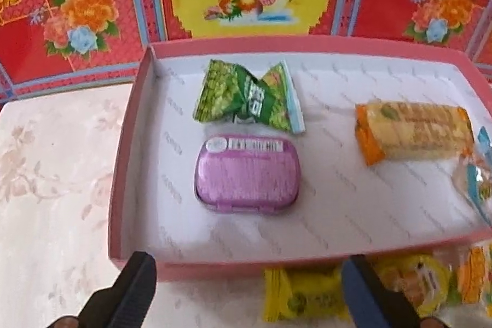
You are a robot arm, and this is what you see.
| the purple tin real width (mm) | 59 |
| the orange biscuit pack distance from viewpoint (mm) | 202 |
| measured distance the green packet near (x=244, y=98) to the yellow candy near (x=305, y=295) (mm) | 124 |
| true distance the yellow cup near (x=425, y=282) to the pink tray near (x=129, y=148) (mm) | 181 |
| closer one (the green packet, the yellow candy) | yellow candy |
